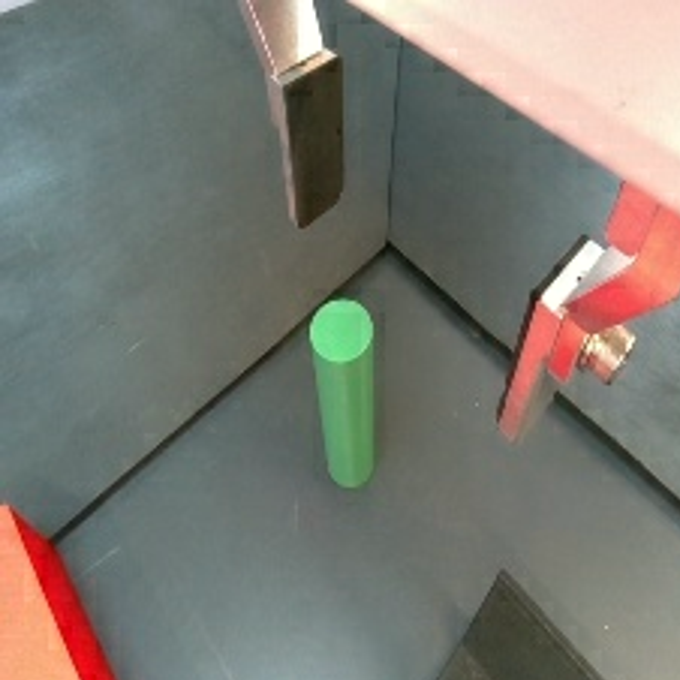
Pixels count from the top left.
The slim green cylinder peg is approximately 2.8 centimeters in width.
